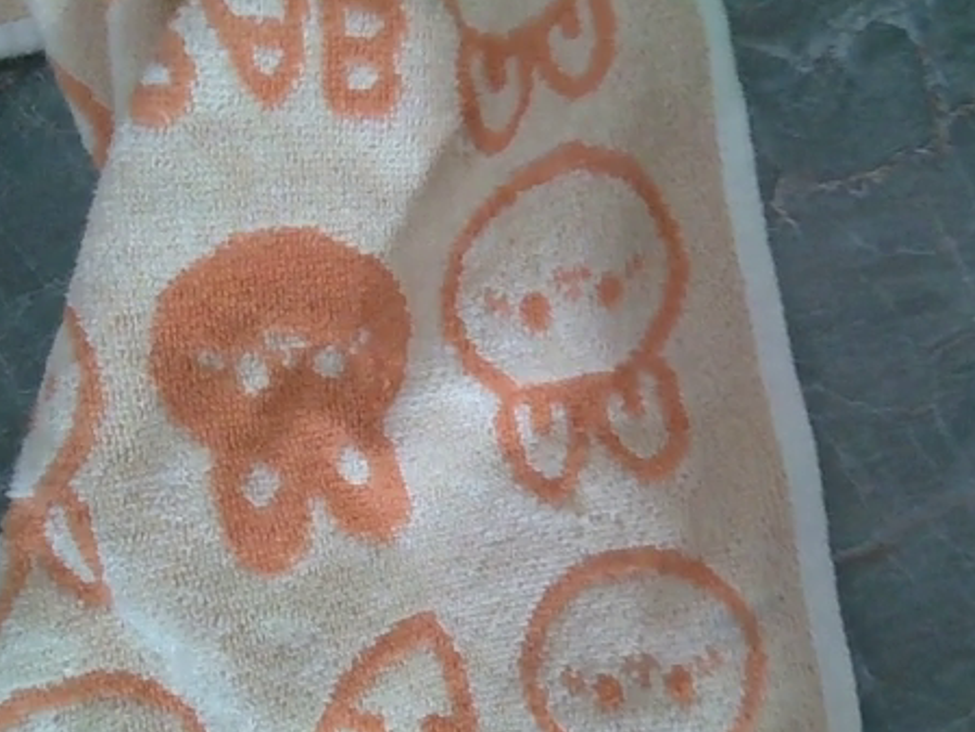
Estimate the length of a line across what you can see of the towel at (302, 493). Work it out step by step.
True span ~ 15.4 cm
Edges: (9, 493), (819, 493)
Apparent span = 819 - 9 = 810 px
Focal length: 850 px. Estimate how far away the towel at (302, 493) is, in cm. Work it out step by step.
Depth = focal length * true span / apparent span = 850 * 15.4 / 810 = 16.2 cm
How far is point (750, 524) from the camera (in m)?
0.165
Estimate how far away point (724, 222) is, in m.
0.163
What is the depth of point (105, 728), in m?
0.160
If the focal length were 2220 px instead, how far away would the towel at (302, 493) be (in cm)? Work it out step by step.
Depth = focal length * true span / apparent span = 2220 * 15.4 / 810 = 42.2 cm
